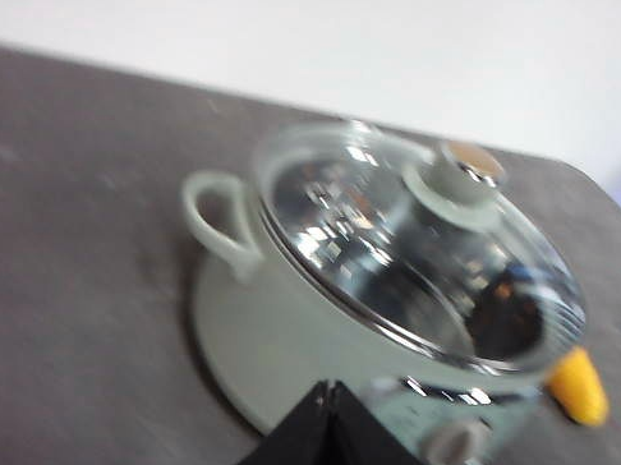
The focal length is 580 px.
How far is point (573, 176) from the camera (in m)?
1.09
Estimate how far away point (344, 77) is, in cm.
80.0
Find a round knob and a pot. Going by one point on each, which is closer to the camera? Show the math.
Round knob: pixel (456, 443), depth: about 32.2 cm
Pot: pixel (479, 302), depth: about 46.4 cm
Comparison: 32.2 < 46.4
Closer: round knob
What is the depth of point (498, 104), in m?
0.94
